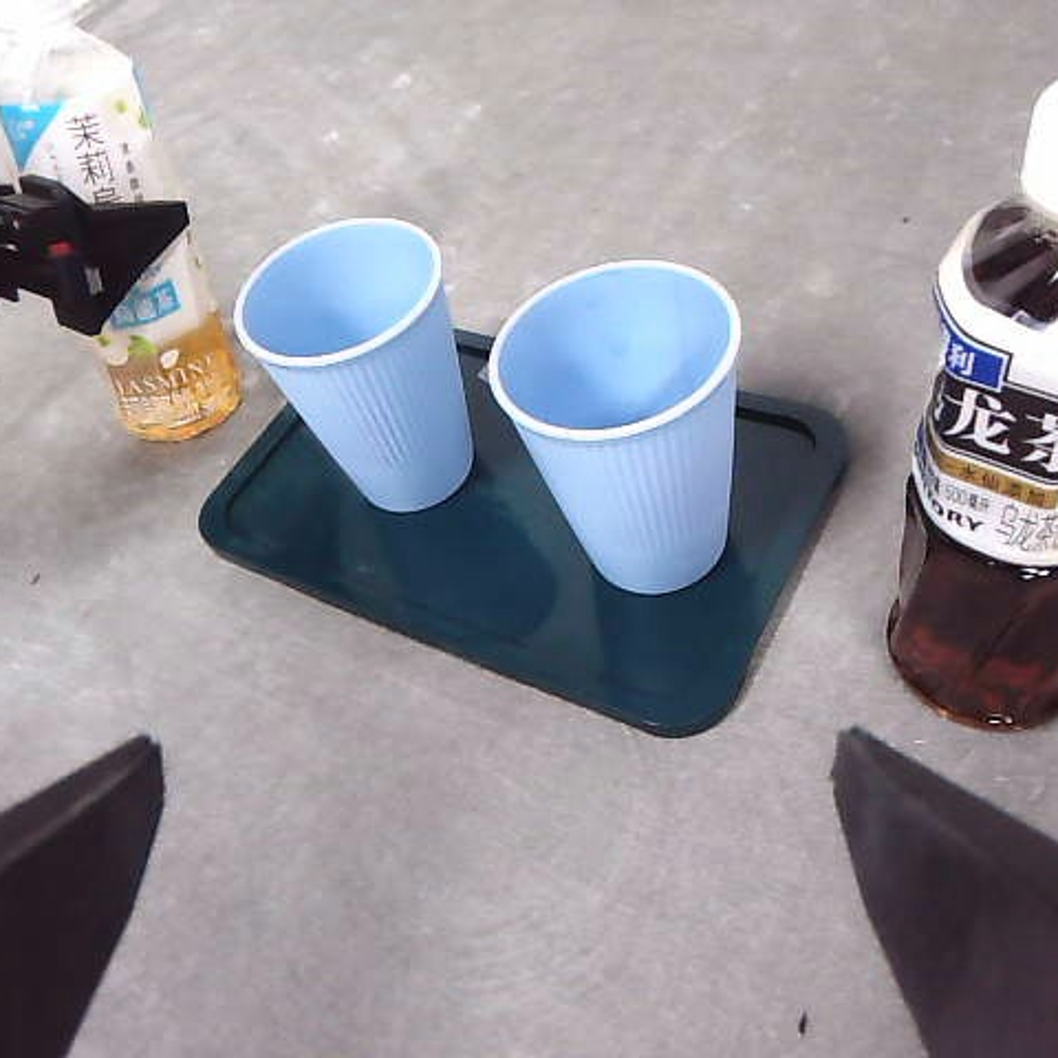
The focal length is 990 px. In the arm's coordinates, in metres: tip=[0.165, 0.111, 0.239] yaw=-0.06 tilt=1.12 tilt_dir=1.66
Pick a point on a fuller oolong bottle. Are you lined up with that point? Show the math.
Fuller oolong bottle: pixel (1032, 422)
Spot straight below the gripper: below the image
Error right in the image ≈ 0.101 m
Error up in the image ≈ 0.105 m
Image right, in the arm's axes = (cos(yaw), sin(yaw)) = (cos(-0.06), sin(-0.06)) = (0.998, -0.060)
Image up, in the arm's axes = (-sin(yaw), cos(yaw)) = (0.060, 0.998)
Move = error right × image right + error up × image up = 0.101 × (0.998, -0.060) + 0.105 × (0.060, 0.998) = (0.107, 0.099) m
Target = tip + move = (0.165, 0.111) + (0.107, 0.099) = (0.272, 0.210) m
Distance to move = √(0.107² + 0.099²) = 0.146 m
Lined up (within 0.02 m)? 0.146 ≥ 0.02, so no
